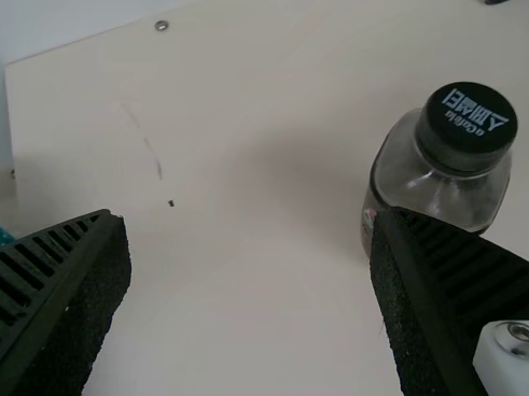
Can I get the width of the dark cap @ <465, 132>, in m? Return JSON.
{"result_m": 0.038}
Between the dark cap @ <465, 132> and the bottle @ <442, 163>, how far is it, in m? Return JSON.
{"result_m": 0.016}
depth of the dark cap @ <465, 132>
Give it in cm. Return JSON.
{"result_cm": 17.5}
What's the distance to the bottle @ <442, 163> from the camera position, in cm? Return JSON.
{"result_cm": 18.4}
